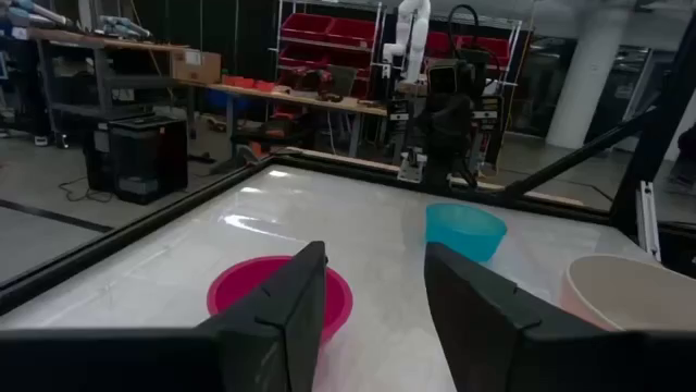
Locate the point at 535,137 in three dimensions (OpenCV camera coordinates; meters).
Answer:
(2.426, -0.815, 4.601)

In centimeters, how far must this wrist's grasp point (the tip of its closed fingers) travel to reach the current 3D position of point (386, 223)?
48.1

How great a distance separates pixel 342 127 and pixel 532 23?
2708 millimetres

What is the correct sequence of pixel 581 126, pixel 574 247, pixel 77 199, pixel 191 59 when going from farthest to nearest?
pixel 581 126
pixel 191 59
pixel 77 199
pixel 574 247

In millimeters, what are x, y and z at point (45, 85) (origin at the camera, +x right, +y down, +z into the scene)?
(-2819, -1053, 3210)

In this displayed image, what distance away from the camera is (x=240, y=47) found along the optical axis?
371.5 centimetres

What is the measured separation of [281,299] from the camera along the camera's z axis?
6.8 centimetres

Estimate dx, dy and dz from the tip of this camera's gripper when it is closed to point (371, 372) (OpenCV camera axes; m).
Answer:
(0.007, 0.126, 0.185)

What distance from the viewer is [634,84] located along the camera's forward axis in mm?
4233

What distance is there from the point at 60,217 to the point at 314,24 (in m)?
2.667

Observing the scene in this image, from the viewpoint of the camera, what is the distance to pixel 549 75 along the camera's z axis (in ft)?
14.226

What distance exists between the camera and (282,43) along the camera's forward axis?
139.33 inches

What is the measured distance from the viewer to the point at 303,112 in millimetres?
3116

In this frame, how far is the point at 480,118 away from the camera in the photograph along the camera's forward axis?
54.3 cm

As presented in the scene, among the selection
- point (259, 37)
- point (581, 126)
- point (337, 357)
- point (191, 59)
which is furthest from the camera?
point (581, 126)

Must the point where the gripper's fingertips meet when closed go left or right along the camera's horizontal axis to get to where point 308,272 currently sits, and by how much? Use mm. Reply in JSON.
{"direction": "left", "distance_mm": 20}

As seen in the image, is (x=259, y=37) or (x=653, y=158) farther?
(x=259, y=37)

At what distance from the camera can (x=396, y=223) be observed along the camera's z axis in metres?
0.592

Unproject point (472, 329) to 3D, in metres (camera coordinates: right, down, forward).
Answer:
(0.026, 0.028, 0.076)

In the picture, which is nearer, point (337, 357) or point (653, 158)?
point (337, 357)

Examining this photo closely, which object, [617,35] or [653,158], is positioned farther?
[617,35]

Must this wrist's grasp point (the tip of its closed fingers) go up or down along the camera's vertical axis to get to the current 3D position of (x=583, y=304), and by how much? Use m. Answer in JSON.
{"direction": "down", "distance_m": 0.067}

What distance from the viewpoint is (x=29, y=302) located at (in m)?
0.316

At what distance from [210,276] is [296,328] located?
359mm

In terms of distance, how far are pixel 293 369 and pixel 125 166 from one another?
2.838 m

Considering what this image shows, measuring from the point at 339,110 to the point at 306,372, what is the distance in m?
2.688

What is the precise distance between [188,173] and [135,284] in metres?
2.841
